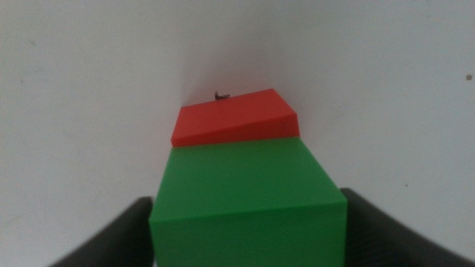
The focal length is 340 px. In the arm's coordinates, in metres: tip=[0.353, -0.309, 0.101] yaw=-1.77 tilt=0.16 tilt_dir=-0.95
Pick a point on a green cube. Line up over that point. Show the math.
Green cube: at (249, 200)
Going straight down, the gripper lands at: (251, 215)
Offset right in the image ≈ -0.004 m
Offset up in the image ≈ 0.018 m
Image right, in the arm's axes = (cos(yaw), sin(yaw)) = (cos(-1.77), sin(-1.77)) = (-0.198, -0.980)
Image up, in the arm's axes = (-sin(yaw), cos(yaw)) = (0.980, -0.198)
Move = offset right × image right + offset up × image up = -0.004 × (-0.198, -0.980) + 0.018 × (0.980, -0.198) = (0.018, 0.000) m
New position = tip + move = (0.353, -0.309) + (0.018, 0.000) = (0.371, -0.309) m
Distance to move = √(0.018² + 0.000²) = 0.018 m
Lined up before the move (within 0.02 m)? 0.018 < 0.02, so yes
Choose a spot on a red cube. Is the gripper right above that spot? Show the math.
Red cube: at (234, 120)
Going straight down, the gripper lands at: (251, 215)
Offset right in the image ≈ -0.003 m
Offset up in the image ≈ 0.030 m
Image right, in the arm's axes = (cos(yaw), sin(yaw)) = (cos(-1.77), sin(-1.77)) = (-0.198, -0.980)
Image up, in the arm's axes = (-sin(yaw), cos(yaw)) = (0.980, -0.198)
Move = offset right × image right + offset up × image up = -0.003 × (-0.198, -0.980) + 0.030 × (0.980, -0.198) = (0.030, -0.003) m
New position = tip + move = (0.353, -0.309) + (0.030, -0.003) = (0.383, -0.312) m
Distance to move = √(0.030² + (-0.003)²) = 0.030 m
Lined up (within 0.02 m)? 0.030 ≥ 0.02, so no
